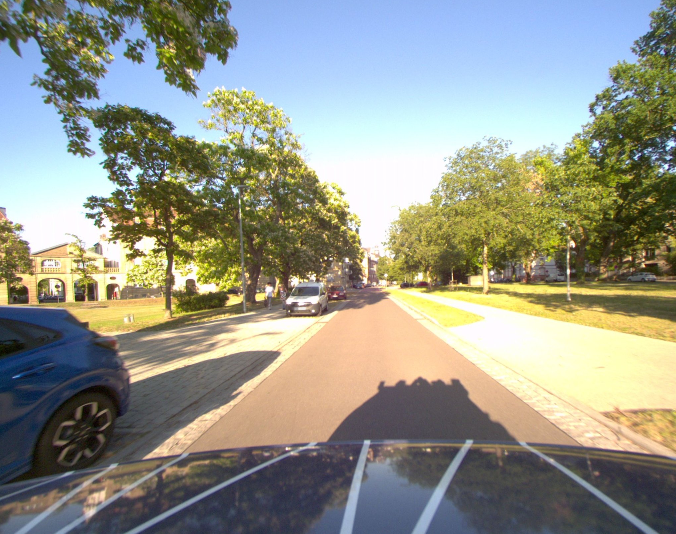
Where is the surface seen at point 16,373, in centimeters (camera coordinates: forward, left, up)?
(259, 250, -84)

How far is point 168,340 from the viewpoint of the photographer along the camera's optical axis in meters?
9.76

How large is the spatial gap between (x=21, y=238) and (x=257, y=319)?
46774mm

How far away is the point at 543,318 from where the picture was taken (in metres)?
10.3

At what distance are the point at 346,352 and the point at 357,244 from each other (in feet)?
141

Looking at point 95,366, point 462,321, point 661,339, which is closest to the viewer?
point 95,366

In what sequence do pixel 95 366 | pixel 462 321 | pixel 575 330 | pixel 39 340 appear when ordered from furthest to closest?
1. pixel 462 321
2. pixel 575 330
3. pixel 95 366
4. pixel 39 340

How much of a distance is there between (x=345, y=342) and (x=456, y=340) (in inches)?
126

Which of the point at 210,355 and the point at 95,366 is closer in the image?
the point at 95,366

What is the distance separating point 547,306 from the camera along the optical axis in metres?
12.1

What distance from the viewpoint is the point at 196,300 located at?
20244 mm

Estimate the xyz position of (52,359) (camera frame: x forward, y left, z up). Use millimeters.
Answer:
(2835, 2447, -813)

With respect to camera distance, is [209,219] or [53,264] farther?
[53,264]

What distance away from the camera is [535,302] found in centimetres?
1411

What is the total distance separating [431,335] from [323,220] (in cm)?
2586

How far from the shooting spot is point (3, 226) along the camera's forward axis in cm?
4292

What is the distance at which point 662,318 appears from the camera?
25.4ft

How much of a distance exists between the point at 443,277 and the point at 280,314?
57.8m

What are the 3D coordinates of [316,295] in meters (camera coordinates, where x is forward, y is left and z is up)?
(16.88, 1.11, -1.59)

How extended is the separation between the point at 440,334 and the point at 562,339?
3.33 m

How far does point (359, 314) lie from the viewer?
16207 millimetres

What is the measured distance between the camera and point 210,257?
26285 millimetres

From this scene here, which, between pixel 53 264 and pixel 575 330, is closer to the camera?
pixel 575 330
